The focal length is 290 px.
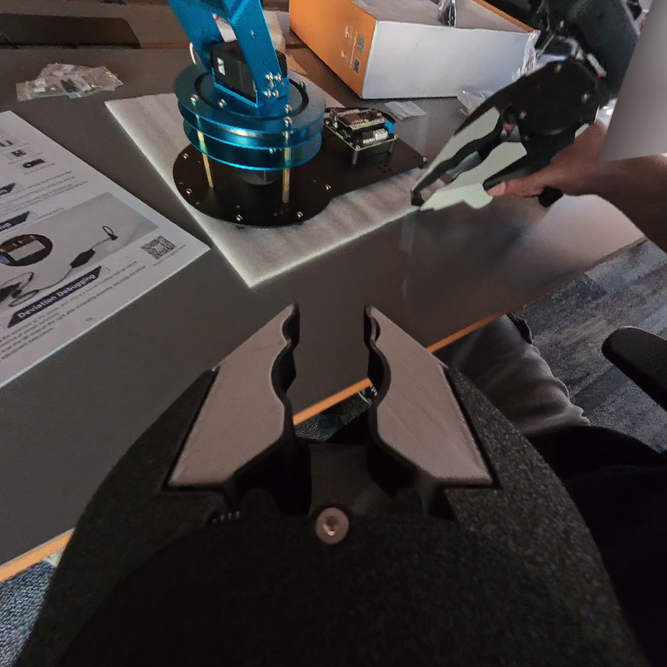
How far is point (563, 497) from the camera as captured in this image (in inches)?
2.32

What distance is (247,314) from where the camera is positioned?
0.23 m

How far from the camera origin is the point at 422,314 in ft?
0.85

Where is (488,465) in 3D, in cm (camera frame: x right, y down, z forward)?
(3.5, 3.0, 6.5)

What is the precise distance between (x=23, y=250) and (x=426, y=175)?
36.7cm

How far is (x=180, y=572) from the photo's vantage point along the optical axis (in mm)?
46

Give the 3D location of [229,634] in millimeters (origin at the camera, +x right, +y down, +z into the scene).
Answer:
(-14, 41, 40)

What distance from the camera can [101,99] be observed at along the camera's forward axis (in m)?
0.35

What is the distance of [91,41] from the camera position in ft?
1.37

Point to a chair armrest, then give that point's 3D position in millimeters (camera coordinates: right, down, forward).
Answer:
(651, 361), at (360, 32, 326)

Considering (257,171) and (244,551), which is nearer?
(244,551)

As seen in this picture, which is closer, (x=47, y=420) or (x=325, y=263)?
(x=47, y=420)

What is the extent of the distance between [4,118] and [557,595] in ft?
1.72

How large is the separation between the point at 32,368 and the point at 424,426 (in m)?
0.24

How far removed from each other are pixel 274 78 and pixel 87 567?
0.28m

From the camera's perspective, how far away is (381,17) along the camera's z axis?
0.46 meters

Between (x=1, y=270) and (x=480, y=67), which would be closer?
(x=1, y=270)

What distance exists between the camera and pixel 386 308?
25.6 centimetres

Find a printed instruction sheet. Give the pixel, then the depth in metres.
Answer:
(63, 233), 0.244 metres
